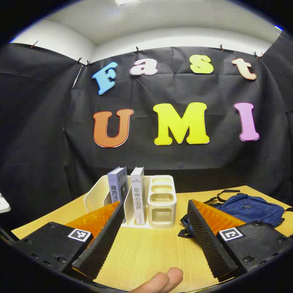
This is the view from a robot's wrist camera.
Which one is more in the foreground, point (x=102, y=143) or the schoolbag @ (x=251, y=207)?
schoolbag @ (x=251, y=207)
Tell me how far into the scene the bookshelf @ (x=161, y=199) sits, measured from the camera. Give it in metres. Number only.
0.422
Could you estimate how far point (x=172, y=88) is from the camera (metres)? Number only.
0.774
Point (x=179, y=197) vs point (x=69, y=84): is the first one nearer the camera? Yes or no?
yes
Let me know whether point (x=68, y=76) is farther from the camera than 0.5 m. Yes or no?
yes
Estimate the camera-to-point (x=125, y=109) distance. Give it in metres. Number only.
0.826
